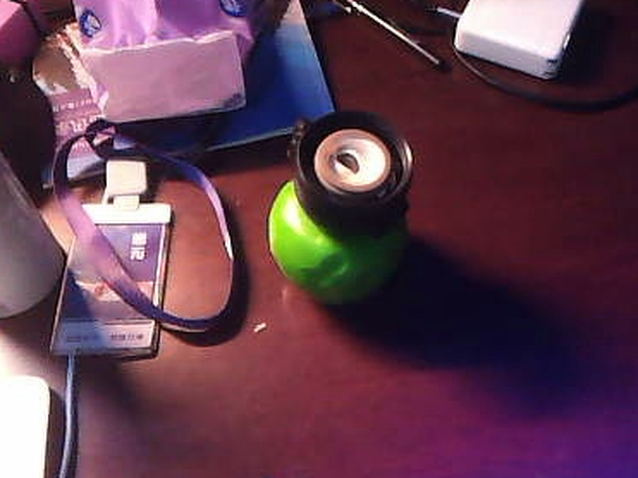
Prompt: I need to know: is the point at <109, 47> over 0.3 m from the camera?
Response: Yes.

